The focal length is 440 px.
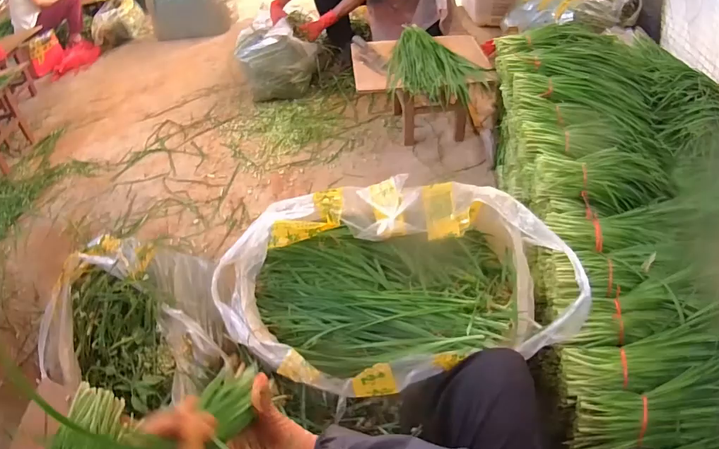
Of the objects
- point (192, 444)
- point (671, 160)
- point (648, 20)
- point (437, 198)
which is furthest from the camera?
point (648, 20)

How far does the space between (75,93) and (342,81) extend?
1753 mm

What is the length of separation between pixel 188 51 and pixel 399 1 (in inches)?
52.27

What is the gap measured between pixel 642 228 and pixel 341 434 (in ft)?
2.50

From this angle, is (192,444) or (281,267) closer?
(192,444)

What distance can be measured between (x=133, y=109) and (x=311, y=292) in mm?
1645

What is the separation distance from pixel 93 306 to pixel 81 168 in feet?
3.23

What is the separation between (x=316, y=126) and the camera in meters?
1.60

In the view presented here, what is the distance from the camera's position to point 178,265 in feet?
3.51

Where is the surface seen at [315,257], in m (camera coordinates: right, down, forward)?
(-0.085, 0.064, 0.834)

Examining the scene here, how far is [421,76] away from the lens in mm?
1263

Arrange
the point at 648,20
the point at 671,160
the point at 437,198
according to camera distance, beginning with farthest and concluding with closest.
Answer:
the point at 648,20, the point at 671,160, the point at 437,198

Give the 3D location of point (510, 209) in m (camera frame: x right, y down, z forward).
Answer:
(0.252, -0.022, 0.698)

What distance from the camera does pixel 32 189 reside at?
5.057ft

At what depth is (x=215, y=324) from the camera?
99.7 centimetres

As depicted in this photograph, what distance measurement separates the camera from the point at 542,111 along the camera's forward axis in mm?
1000

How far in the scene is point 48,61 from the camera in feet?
7.88

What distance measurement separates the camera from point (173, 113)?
1798 millimetres

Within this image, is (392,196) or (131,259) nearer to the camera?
(392,196)

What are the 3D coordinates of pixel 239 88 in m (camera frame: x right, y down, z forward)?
(-0.563, -0.634, 1.909)

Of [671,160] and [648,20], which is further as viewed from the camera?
[648,20]

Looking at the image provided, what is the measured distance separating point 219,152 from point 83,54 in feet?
6.17

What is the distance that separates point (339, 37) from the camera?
5.969 ft
